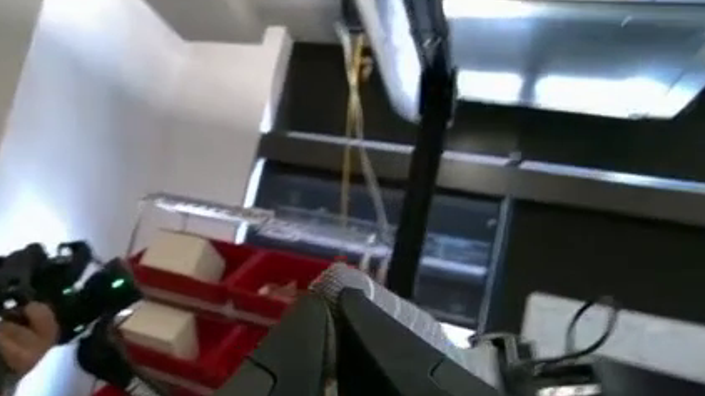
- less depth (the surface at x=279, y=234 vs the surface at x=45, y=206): surface at x=45, y=206
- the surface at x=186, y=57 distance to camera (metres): 3.67
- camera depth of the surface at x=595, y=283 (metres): 3.01
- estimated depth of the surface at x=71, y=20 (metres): 2.60
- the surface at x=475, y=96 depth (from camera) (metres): 3.15
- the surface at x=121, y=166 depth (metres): 3.11
